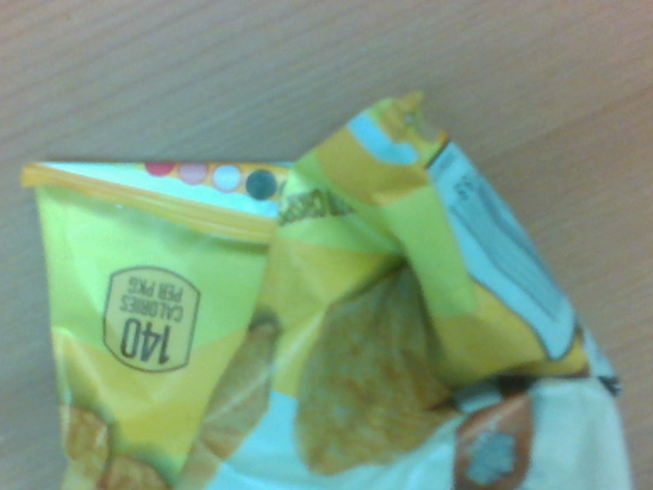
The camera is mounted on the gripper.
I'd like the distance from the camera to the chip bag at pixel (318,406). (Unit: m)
About 0.146 m
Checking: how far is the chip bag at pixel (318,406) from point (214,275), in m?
About 0.031 m
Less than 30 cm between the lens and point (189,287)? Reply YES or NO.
YES
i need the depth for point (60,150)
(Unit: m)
About 0.175 m
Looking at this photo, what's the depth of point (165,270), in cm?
About 16.5 cm
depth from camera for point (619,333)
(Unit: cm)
About 18.5 cm
